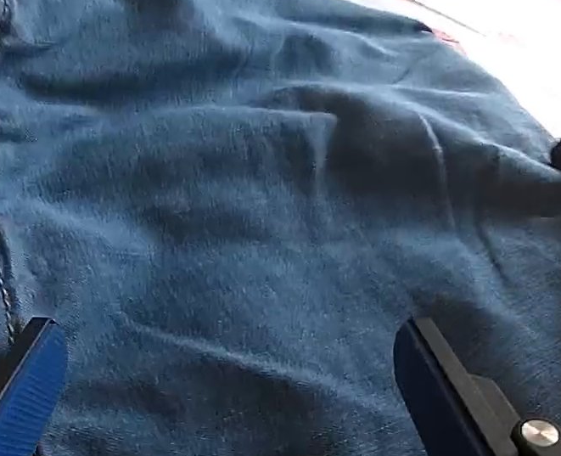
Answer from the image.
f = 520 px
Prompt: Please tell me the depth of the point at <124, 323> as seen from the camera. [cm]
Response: 11.9

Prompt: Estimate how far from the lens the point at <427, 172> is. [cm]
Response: 16.3

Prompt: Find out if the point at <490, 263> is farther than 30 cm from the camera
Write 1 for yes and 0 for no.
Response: 0

